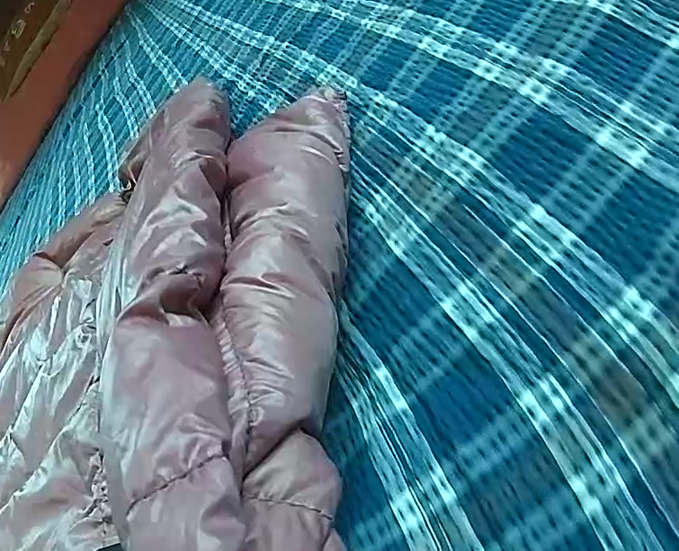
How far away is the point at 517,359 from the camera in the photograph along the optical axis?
0.110m

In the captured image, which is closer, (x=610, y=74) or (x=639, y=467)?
(x=639, y=467)

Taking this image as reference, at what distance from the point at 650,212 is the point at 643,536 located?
61mm

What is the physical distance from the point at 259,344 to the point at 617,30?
12.7cm

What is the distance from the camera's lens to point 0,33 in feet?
5.077

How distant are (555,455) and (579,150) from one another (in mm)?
69

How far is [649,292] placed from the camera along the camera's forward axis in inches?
3.72

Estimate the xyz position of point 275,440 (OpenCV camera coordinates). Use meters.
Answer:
(-0.013, 0.035, 0.114)

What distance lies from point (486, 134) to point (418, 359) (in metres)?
0.065

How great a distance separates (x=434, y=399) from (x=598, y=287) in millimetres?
43

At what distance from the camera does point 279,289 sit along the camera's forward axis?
144 millimetres

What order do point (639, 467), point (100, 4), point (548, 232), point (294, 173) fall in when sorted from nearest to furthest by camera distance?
point (639, 467)
point (548, 232)
point (294, 173)
point (100, 4)

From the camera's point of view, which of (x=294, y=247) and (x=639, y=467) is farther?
(x=294, y=247)

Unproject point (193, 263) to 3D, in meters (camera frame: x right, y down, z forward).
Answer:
(-0.039, -0.003, 0.147)

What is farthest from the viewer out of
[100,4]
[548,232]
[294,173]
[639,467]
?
[100,4]

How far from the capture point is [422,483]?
11.0 centimetres

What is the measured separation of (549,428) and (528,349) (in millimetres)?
18

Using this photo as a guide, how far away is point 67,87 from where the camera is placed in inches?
50.58

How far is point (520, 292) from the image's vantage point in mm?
117

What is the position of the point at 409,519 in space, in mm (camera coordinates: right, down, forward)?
(16, 49, 107)

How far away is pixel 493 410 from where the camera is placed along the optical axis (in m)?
0.108

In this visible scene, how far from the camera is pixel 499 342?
0.377ft

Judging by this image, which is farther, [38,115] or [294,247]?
[38,115]
